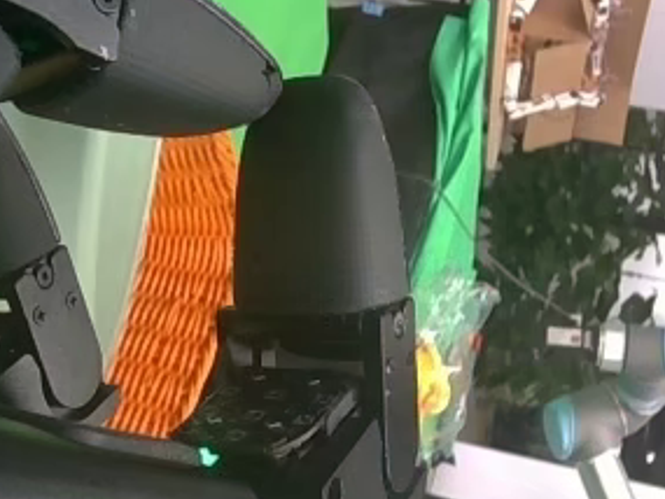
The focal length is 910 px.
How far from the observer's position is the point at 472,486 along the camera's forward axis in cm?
210.7

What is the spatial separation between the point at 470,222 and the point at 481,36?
0.312 metres

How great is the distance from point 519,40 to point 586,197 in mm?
2480

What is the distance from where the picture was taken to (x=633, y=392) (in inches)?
58.23

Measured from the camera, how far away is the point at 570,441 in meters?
1.723

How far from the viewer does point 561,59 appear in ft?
8.058

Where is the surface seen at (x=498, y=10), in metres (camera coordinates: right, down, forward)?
(0.381, -0.553, 2.159)

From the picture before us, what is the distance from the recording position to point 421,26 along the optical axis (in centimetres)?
140.1

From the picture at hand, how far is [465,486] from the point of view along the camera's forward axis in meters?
2.107

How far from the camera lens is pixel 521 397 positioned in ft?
16.620

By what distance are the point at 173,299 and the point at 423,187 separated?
71.8 cm

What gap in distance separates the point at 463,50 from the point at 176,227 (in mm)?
901

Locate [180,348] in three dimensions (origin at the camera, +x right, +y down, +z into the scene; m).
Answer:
(-0.094, 0.062, 0.557)

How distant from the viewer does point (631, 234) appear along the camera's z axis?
4.845 meters

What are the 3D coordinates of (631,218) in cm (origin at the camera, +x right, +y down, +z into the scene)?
(153.2, -15.8, 479.6)

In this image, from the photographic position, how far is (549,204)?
15.624ft

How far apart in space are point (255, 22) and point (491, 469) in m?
1.611
